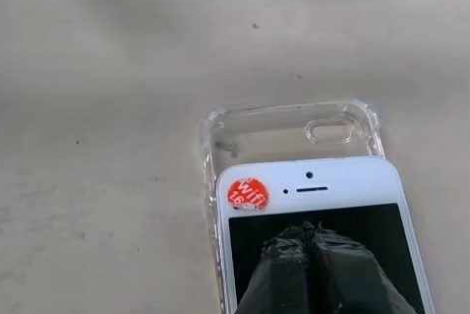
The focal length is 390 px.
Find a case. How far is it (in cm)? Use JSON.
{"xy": [291, 137], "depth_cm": 12.9}
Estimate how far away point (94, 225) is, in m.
0.109
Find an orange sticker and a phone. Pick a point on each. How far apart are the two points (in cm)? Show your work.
Orange sticker: at (243, 193), depth ~ 11.2 cm
Phone: at (360, 220), depth ~ 11.5 cm
Difference across the image ~ 3.5 cm
Depth difference = 11.5 - 11.2 = 0.3 cm
Distance = sqrt(difference across the image**2 + depth difference**2) = sqrt(3.5**2 + 0.3**2) = 3.5 cm
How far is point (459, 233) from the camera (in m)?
0.123
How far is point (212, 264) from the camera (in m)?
0.111
